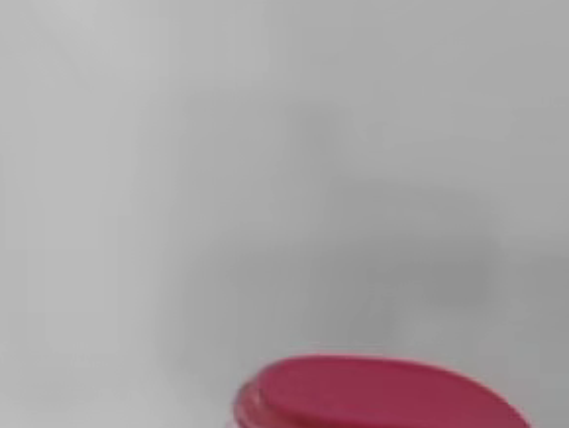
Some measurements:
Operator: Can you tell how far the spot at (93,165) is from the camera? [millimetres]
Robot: Approx. 178 millimetres.
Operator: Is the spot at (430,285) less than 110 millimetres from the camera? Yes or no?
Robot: No.
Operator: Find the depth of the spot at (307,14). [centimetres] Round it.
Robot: Approx. 16 centimetres.
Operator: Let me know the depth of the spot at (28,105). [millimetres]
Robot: Approx. 177 millimetres.
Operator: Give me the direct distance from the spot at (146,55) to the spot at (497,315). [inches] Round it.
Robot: Approx. 3 inches.
